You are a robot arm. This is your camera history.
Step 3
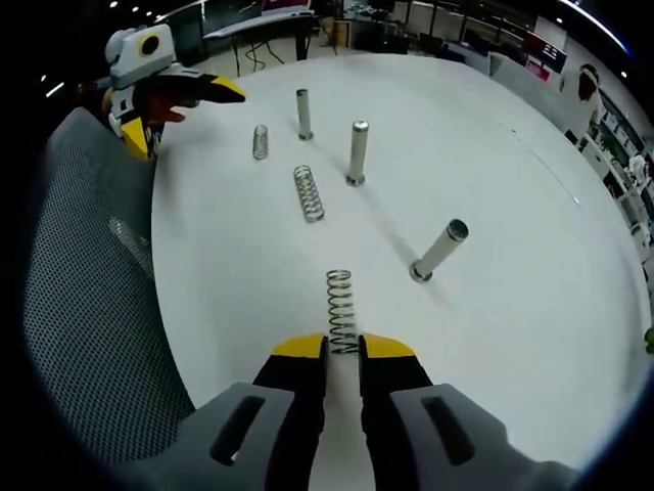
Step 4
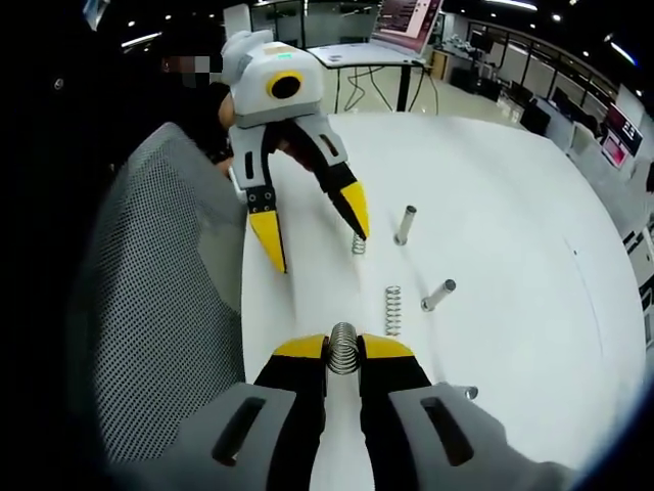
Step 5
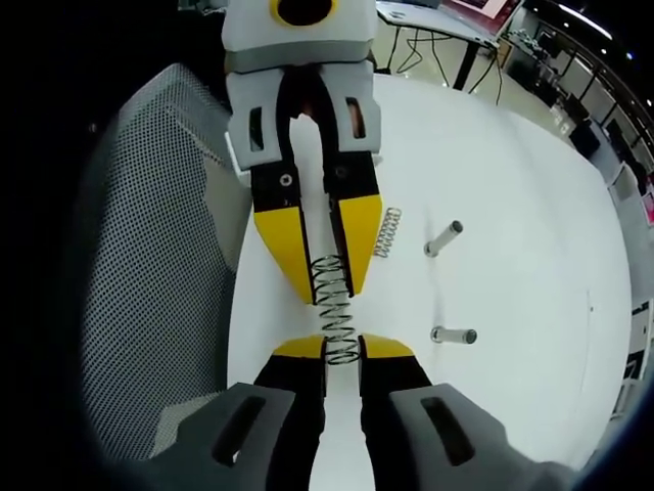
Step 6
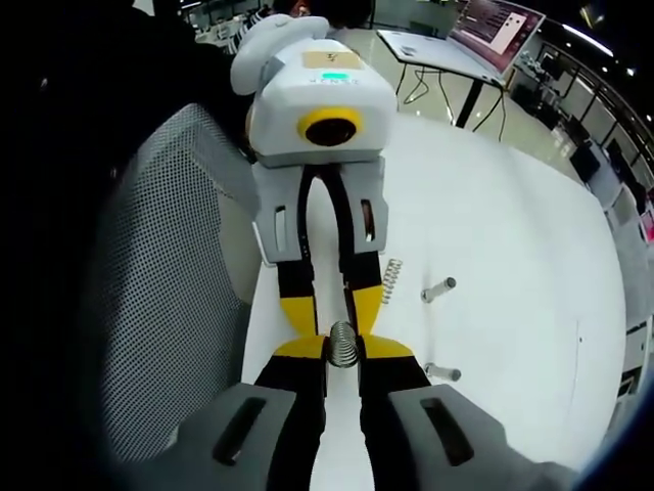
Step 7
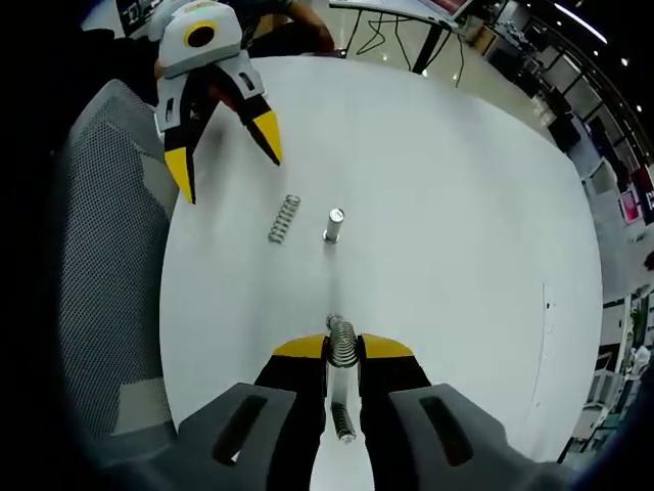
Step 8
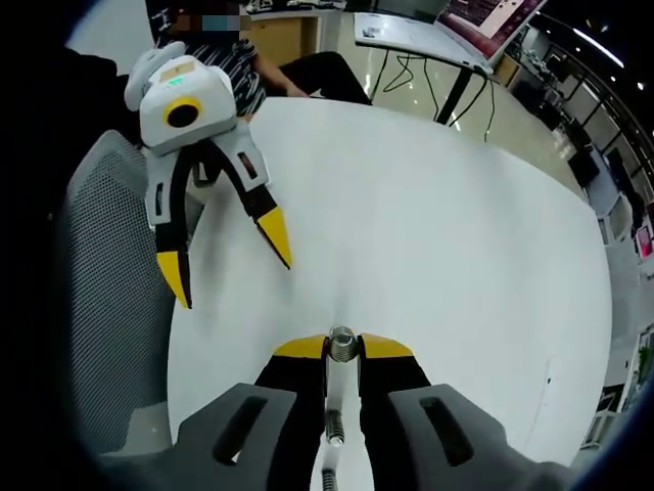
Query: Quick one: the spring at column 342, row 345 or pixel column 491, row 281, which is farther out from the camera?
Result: Pixel column 491, row 281
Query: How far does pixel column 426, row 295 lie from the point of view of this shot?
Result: 8.9 inches
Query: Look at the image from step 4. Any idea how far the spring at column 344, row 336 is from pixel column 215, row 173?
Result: 10.7 inches
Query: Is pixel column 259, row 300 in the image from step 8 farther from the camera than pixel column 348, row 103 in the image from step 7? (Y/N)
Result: N
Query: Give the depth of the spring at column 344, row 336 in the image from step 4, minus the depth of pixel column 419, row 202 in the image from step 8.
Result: -6.2 inches
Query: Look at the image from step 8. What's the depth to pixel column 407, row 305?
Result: 8.7 inches
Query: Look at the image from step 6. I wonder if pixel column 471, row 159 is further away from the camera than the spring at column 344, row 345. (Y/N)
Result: Y
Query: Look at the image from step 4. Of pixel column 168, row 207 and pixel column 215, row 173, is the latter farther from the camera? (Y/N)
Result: Y
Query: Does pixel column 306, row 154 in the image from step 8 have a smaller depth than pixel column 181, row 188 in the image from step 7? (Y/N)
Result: N
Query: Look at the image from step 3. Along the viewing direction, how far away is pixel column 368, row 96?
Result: 11.5 inches
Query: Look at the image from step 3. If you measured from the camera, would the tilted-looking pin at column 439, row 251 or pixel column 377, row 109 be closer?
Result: The tilted-looking pin at column 439, row 251
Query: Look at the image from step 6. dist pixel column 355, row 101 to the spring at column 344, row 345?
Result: 4.5 inches
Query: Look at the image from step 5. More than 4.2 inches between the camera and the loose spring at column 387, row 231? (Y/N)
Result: Y
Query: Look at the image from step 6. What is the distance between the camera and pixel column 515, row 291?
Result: 9.1 inches
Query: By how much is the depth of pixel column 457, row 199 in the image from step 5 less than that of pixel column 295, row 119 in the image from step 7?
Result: 1.4 inches
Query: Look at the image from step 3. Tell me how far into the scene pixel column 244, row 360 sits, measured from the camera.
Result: 4.5 inches
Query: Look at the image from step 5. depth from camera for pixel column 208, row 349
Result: 7.2 inches
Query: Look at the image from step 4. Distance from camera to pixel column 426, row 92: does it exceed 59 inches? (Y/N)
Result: Y
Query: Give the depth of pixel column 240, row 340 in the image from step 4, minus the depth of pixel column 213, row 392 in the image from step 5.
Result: 2.5 inches
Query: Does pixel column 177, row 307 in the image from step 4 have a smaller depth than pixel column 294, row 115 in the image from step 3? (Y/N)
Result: Y
